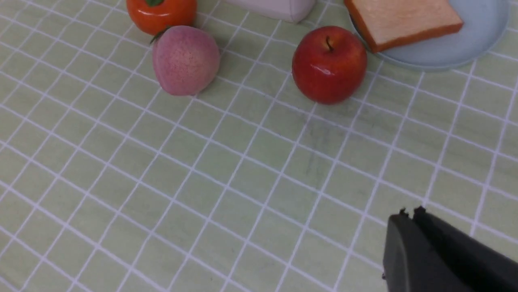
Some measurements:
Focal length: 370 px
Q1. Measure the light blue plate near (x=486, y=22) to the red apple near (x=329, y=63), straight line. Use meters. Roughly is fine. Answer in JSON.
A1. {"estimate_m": 0.22}

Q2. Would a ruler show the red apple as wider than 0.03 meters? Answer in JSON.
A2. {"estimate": true}

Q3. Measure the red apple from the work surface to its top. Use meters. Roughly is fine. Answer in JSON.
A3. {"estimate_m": 0.07}

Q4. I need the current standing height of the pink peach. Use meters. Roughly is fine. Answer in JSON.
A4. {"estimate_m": 0.08}

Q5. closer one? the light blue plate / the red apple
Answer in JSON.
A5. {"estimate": "red apple"}

